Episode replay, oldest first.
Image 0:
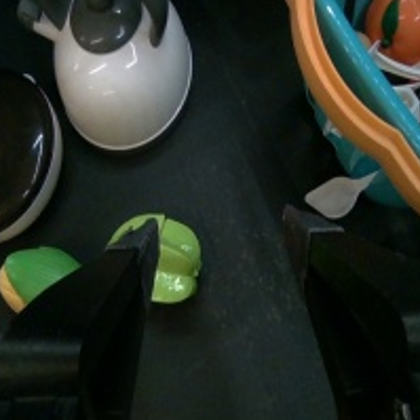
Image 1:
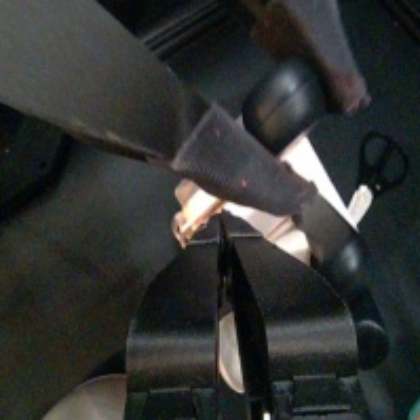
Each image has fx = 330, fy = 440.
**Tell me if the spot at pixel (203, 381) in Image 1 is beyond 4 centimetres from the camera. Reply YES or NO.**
YES

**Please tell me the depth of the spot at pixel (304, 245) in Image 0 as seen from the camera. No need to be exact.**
approximately 12 centimetres

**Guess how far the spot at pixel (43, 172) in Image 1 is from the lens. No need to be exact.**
approximately 28 centimetres

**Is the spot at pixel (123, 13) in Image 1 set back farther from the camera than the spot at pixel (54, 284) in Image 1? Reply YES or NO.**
YES

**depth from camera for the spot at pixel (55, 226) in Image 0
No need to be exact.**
approximately 29 centimetres

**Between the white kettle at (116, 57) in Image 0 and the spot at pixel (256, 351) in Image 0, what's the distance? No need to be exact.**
approximately 20 centimetres

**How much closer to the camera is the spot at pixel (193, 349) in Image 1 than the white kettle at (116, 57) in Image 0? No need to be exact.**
17 centimetres

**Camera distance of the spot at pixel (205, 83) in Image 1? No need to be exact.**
approximately 34 centimetres

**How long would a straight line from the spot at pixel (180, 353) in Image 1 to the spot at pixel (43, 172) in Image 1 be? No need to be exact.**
approximately 25 centimetres

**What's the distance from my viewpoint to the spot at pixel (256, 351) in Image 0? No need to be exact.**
approximately 26 centimetres

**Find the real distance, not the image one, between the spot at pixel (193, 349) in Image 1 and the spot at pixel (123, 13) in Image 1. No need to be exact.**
approximately 36 centimetres

